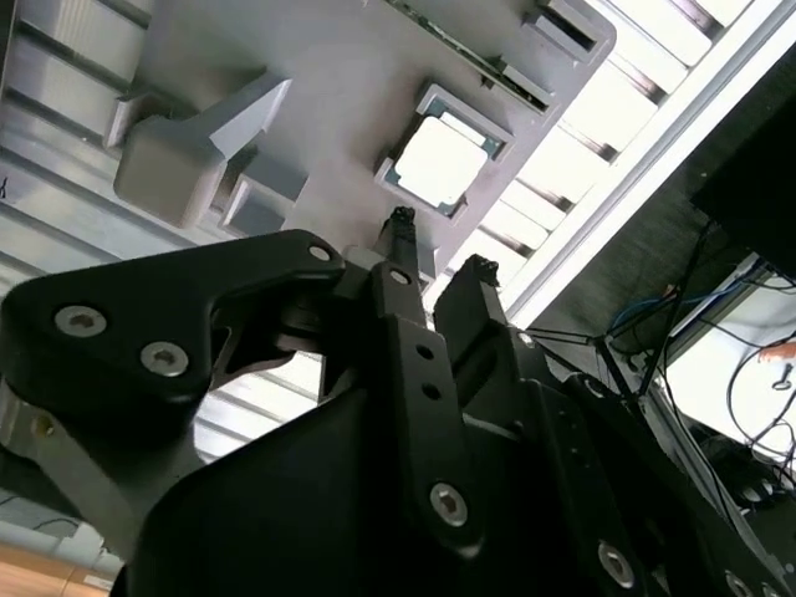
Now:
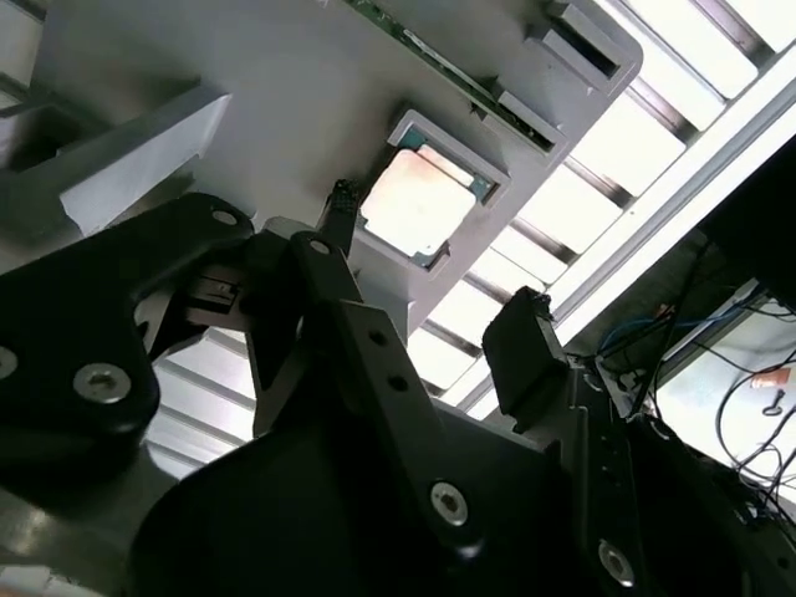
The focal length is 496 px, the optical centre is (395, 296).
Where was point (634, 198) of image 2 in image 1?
[618, 153]
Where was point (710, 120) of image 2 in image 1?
[676, 84]
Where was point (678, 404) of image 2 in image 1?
[687, 381]
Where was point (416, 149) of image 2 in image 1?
[438, 116]
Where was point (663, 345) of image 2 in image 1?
[670, 322]
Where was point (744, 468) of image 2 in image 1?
[756, 444]
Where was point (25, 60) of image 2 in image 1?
[129, 61]
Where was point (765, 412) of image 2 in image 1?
[774, 386]
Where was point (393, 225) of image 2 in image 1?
[422, 180]
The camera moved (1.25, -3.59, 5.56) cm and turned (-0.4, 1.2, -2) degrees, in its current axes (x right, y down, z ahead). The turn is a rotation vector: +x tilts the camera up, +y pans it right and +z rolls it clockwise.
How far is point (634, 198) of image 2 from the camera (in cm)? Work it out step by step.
Match in image 1: (618, 153)
Lens distortion: small
Without the rotation = (618, 153) rotated by (0.4, -1.2, 2) degrees = (611, 158)
Shift in y = 158 - 198 = -40 px
Pixels from centre = 158 - 296 = -138 px
Depth = (focal length * move down - pixels from centre * move ahead) / shift = (496 * (-3.59) - (-138) * 5.56) / (-40) = (-1780.64 - (-767.28)) / (-40) = -1013.36 / (-40) = 25.3 cm
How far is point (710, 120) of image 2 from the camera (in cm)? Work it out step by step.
Match in image 1: (676, 84)
Lens distortion: small
Without the rotation = (676, 84) rotated by (0.4, -1.2, 2) degrees = (670, 92)
Shift in x = 670 - 710 = -40 px
Pixels from centre = 670 - 395 = 275 px
Depth = (focal length * move right - pixels from centre * move ahead) / shift = (496 * 1.25 - 275 * 5.56) / (-40) = (620 - 1529) / (-40) = -909 / (-40) = 22.7 cm
